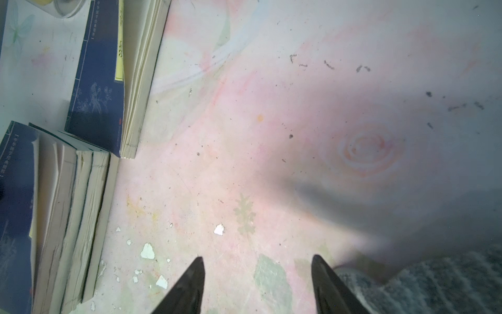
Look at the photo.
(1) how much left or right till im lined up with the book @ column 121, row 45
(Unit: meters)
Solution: 0.149m to the left.
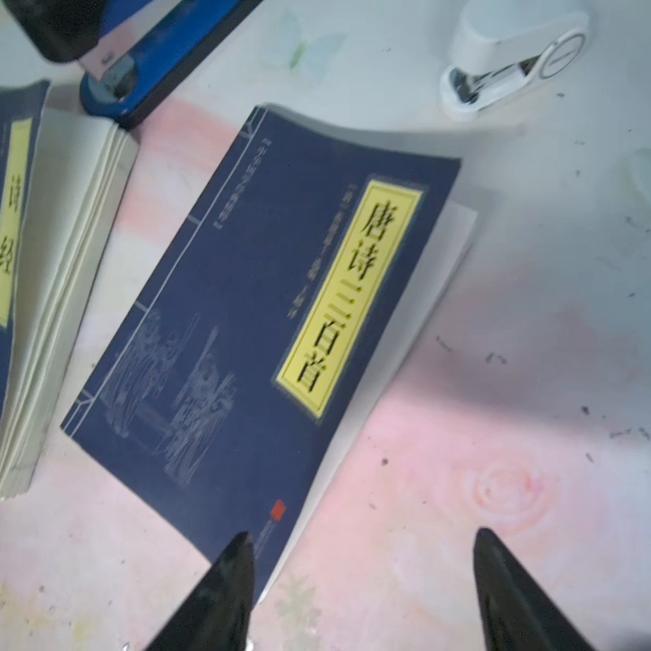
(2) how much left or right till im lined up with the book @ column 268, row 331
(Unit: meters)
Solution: 0.041m to the left.
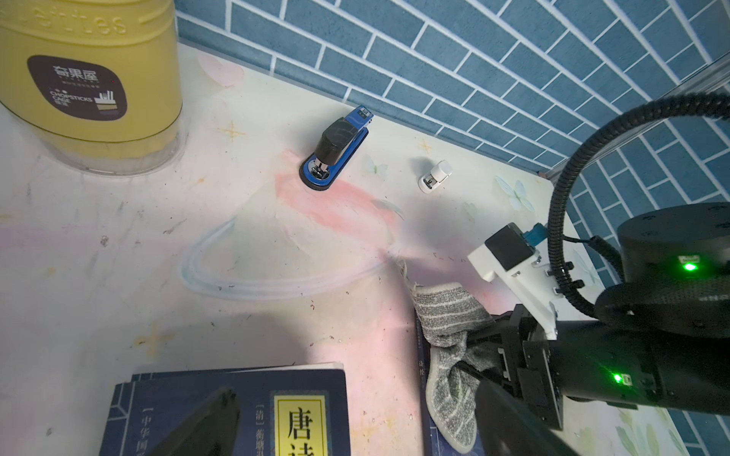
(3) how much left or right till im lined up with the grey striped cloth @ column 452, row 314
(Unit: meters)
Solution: 0.091m to the right.
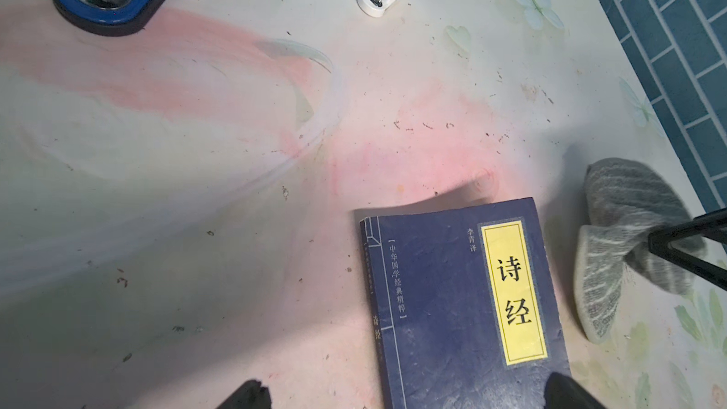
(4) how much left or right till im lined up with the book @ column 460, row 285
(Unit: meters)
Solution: 0.036m to the right.
